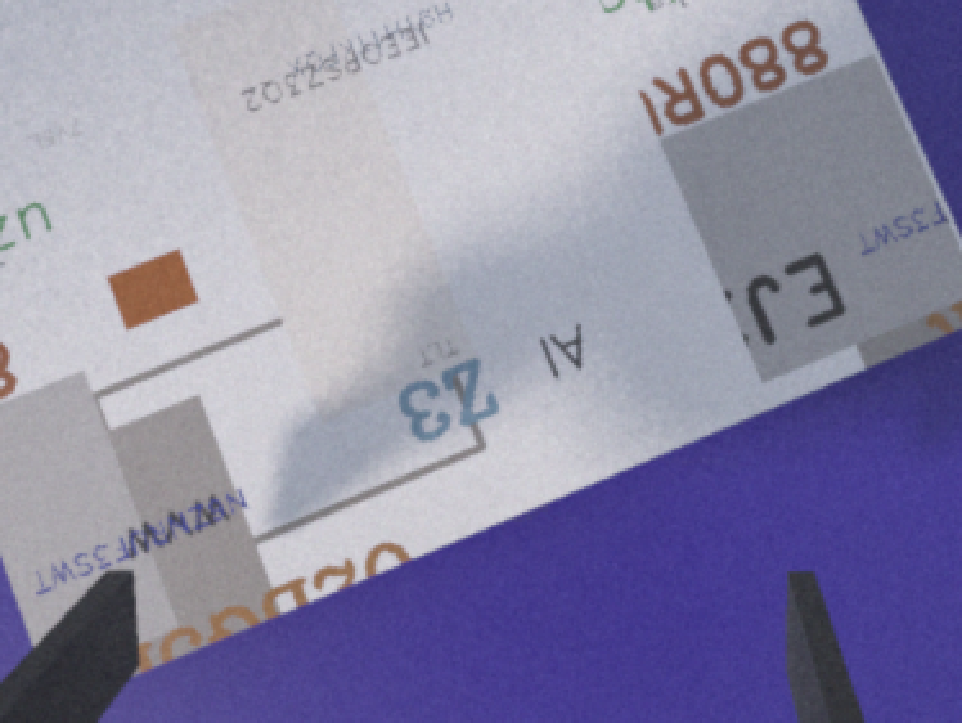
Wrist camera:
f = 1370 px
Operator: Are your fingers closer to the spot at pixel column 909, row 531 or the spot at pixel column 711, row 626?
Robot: That's the spot at pixel column 711, row 626.
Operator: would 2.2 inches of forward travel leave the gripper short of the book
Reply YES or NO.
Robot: NO
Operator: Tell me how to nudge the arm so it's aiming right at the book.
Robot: 0.7 inches left and 1.9 inches up to line up with the book.
